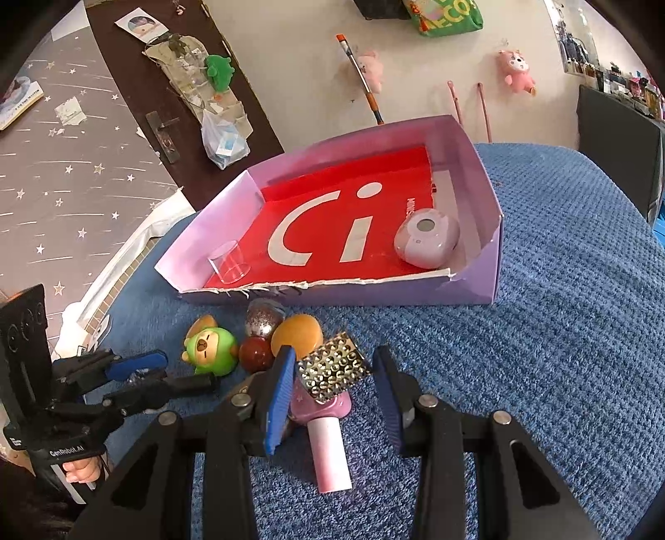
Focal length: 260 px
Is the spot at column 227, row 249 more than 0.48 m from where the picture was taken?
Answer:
No
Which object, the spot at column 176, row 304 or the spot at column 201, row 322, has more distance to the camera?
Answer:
The spot at column 176, row 304
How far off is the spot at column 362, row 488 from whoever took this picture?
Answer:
0.100 m
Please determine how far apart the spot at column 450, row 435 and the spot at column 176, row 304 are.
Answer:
0.338 m
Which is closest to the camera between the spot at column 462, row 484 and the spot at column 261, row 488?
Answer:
The spot at column 462, row 484
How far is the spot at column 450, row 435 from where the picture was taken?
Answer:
0.060 m
